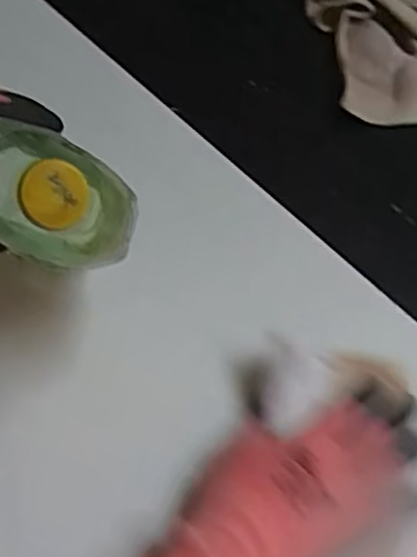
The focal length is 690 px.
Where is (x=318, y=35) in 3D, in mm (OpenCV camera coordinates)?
(109, -239, 708)

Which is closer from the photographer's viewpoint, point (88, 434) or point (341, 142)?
point (88, 434)

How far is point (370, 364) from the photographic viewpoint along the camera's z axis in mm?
464

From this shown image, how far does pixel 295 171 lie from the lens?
0.667 metres

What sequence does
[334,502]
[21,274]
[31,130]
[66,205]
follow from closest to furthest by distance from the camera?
[66,205] < [31,130] < [334,502] < [21,274]

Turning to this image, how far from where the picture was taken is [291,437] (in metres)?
0.414

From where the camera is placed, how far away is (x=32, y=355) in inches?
20.64

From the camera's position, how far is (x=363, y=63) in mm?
687

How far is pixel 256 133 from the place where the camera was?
0.687 meters

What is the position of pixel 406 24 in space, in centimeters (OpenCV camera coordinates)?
(19.3, -24.5, 69.4)

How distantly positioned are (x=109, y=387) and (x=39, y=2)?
0.416m

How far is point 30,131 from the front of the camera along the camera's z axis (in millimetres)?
362

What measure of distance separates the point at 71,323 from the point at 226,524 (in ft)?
0.720

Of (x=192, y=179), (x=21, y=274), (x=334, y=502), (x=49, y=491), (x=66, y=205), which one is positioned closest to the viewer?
(x=66, y=205)

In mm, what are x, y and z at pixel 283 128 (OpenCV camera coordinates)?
(71, -138, 659)

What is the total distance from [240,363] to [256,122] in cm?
28.9

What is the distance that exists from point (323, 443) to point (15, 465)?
0.220 m

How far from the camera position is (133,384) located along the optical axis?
1.652 ft

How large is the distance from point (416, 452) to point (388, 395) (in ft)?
0.132

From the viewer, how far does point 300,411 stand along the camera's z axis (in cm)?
42.9

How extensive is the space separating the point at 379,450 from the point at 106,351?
0.213m

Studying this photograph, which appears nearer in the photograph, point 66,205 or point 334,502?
point 66,205

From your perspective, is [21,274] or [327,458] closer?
[327,458]
